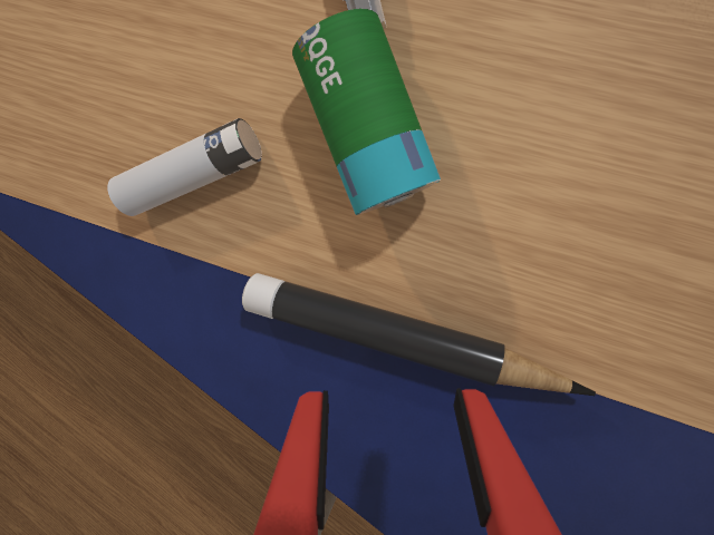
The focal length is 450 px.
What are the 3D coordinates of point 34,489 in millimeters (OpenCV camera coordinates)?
(-851, 587, 1182)

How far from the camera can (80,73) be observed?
0.667 ft

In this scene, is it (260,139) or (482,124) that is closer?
(482,124)

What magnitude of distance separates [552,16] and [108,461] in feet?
4.27

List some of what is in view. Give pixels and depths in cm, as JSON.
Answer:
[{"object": "battery", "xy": [364, 109], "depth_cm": 14.4}, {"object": "marker", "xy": [401, 336], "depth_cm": 17.1}]

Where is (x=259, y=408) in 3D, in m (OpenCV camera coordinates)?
(-0.046, 0.066, 0.209)

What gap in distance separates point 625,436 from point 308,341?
13.2 cm

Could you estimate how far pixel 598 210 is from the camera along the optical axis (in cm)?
16.3

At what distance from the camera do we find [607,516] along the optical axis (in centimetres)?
18.0

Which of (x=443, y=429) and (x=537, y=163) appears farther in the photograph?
(x=443, y=429)

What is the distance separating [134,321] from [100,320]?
96.7 centimetres

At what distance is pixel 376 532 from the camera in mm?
964

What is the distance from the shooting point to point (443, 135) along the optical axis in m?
0.17

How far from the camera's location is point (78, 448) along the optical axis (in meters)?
1.12

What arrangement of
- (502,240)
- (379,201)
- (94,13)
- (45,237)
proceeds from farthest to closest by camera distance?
(45,237) > (94,13) > (502,240) > (379,201)

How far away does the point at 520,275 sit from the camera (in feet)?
0.57

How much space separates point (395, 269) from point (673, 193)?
4.01 inches

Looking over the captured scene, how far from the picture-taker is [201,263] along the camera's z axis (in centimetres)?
20.5
